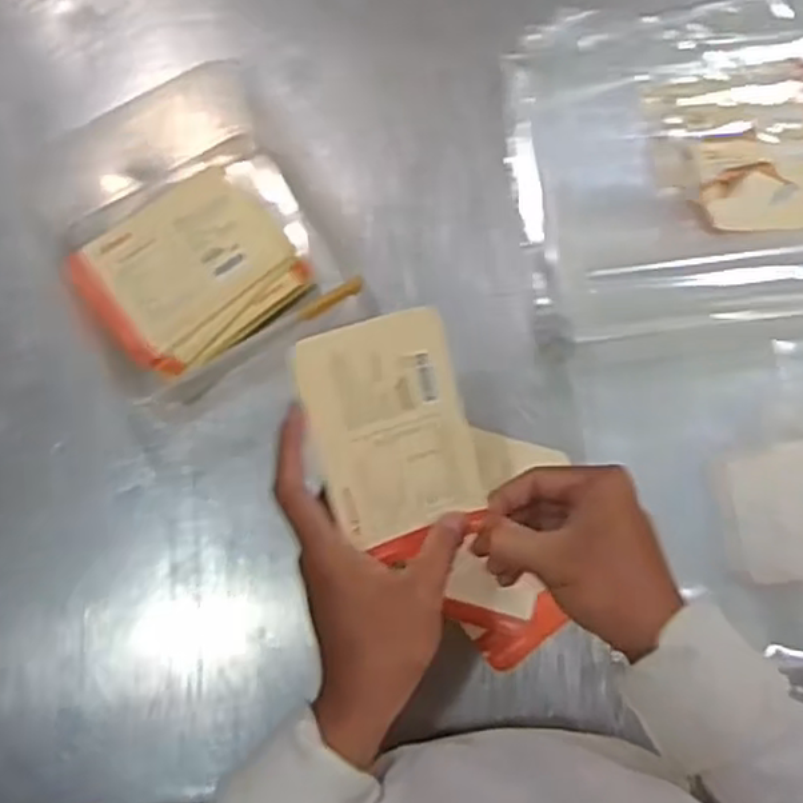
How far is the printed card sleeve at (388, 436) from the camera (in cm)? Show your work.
Opposite edges: (341, 327), (405, 563)
Actual size ≈ 13.0 cm
Apparent size = √((405 − 341)² + (563 − 327)²) = 245 px
Focal length ≈ 920 px
Depth = focal length × actual size ÷ apparent size = 920 × 13.0 ÷ 245 = 48.8 cm
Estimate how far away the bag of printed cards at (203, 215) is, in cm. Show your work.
Opposite edges: (109, 112), (251, 363)
Actual size ≈ 21.1 cm
Apparent size = √((251 − 109)² + (363 − 112)²) = 288 px
Depth = focal length × actual size ÷ apparent size = 920 × 21.1 ÷ 288 = 67.4 cm
